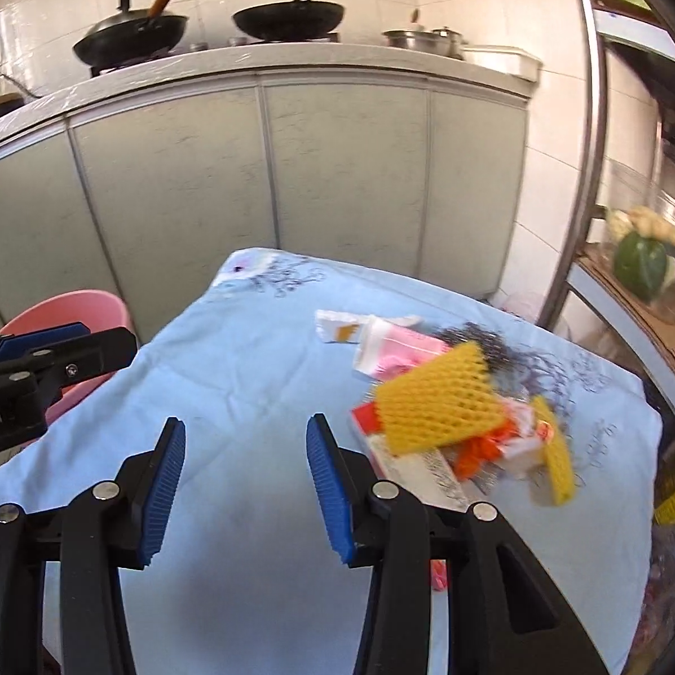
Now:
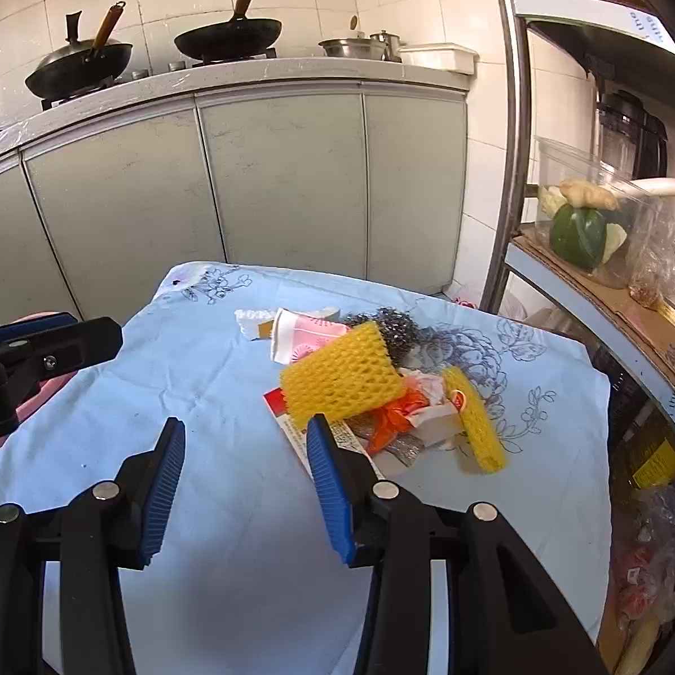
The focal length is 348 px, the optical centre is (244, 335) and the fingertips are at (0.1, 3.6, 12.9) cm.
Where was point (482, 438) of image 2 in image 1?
[563, 474]
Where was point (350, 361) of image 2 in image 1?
[452, 384]
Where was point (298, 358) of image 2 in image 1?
[386, 371]
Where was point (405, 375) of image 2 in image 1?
[500, 402]
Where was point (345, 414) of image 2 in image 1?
[443, 441]
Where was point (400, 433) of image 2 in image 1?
[487, 462]
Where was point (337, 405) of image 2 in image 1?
[437, 432]
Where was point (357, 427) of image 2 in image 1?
[444, 452]
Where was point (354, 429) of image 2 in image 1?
[445, 457]
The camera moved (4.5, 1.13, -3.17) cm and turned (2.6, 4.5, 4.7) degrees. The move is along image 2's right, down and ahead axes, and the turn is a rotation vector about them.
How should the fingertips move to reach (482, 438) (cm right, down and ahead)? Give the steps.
In image 1: (563, 474)
Lens distortion: too large to triangulate
Estimated depth: about 18.4 cm
Right of the camera: about 15.8 cm
Down from the camera: about 6.9 cm
Offset = (right, down, depth) - fingertips = (15.8, 6.9, 18.4) - (0.1, 3.6, 12.9) = (15.7, 3.3, 5.5) cm
Between the fingers? no
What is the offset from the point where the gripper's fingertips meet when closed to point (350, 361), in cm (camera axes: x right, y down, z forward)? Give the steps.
In image 1: (452, 384)
Lens distortion: too large to triangulate
Estimated depth: about 22.8 cm
Right of the camera: about 7.2 cm
Down from the camera: about 1.8 cm
Offset = (right, down, depth) - fingertips = (7.2, 1.8, 22.8) - (0.1, 3.6, 12.9) = (7.1, -1.8, 9.9) cm
Between the fingers? no
